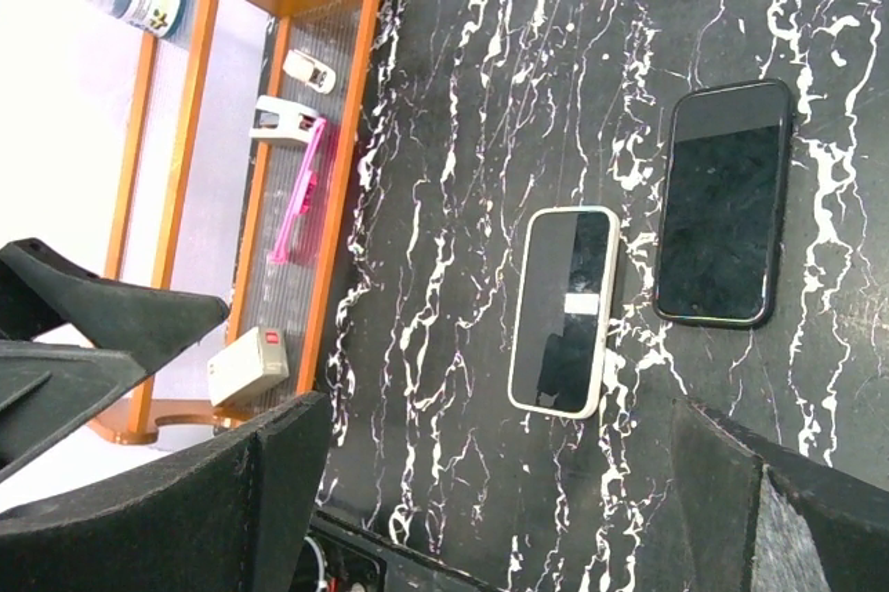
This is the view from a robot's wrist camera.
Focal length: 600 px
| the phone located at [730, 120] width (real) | 7.4 cm. |
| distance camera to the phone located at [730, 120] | 37.3 cm. |
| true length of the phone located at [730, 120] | 15.3 cm. |
